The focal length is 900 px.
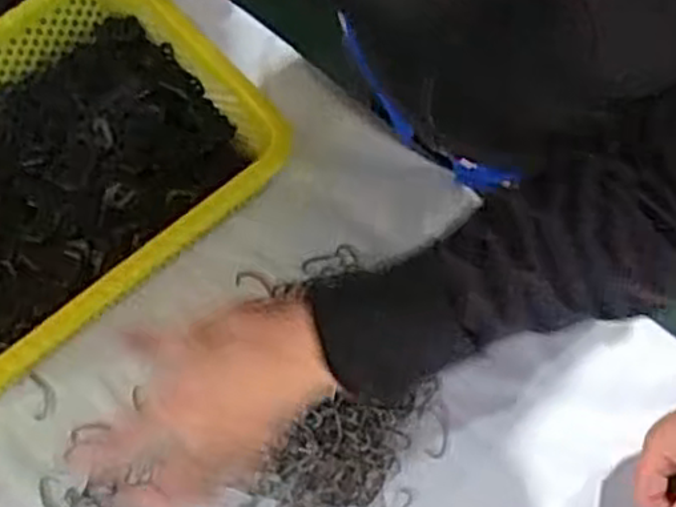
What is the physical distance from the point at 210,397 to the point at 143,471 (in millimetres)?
262

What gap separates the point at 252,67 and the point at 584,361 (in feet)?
1.301

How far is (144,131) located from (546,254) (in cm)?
45.0

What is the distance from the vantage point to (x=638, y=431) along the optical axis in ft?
2.252

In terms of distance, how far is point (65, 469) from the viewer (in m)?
0.703

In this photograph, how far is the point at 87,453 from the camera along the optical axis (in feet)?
2.316

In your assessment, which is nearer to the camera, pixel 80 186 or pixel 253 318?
pixel 253 318

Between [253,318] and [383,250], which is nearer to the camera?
[253,318]

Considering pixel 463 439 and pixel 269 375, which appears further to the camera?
pixel 463 439

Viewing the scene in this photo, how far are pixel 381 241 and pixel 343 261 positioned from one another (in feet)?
0.117

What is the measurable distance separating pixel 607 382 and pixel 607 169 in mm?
356

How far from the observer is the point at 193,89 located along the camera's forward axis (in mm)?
785

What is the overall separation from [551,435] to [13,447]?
0.417m

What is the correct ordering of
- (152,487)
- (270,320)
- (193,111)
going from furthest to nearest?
(193,111), (152,487), (270,320)

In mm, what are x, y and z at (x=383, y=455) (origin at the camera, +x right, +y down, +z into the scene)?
(36, 154, 694)

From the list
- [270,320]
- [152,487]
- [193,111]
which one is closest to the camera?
[270,320]

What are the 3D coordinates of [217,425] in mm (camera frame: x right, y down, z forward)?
(-61, 87, 468)

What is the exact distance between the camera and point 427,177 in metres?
0.771

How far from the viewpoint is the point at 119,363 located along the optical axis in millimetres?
725

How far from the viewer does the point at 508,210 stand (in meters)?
0.416

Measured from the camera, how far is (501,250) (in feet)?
1.369

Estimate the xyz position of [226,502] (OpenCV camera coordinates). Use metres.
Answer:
(-0.082, 0.185, 0.684)

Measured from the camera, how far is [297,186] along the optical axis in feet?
2.561
